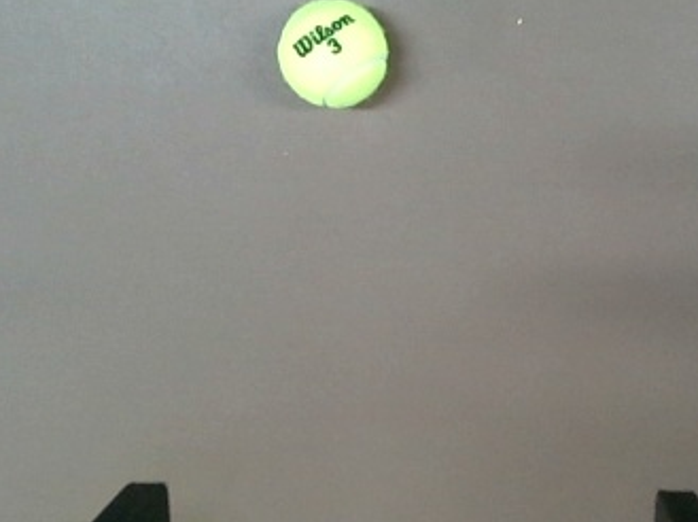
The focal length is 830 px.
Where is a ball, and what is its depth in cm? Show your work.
Pixel: (334, 45)
Endpoints: (278, 53), (387, 53)
Size in pixels = 387 − 278 = 109 px
Real size ≈ 6.7 cm
Depth = focal length × real size / size in pixels = 830 × 6.7 / 109 = 51.0 cm
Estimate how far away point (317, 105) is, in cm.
56.6
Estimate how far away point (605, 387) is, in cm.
60.2
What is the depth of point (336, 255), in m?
0.586
